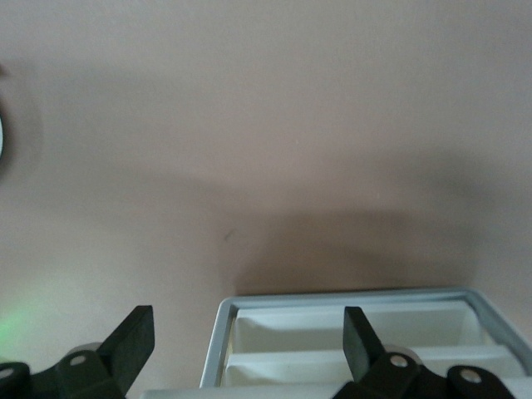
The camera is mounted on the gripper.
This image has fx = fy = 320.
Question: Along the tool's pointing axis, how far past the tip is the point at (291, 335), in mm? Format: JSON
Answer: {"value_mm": 186}

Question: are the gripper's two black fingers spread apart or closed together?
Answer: spread apart

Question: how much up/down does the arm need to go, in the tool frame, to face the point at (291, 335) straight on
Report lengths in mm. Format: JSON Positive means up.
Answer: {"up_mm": -102}

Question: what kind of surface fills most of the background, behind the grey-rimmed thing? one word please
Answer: wall

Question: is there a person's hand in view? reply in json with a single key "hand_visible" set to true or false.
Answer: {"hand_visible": false}

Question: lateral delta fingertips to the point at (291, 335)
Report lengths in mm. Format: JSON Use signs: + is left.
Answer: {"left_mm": -35}

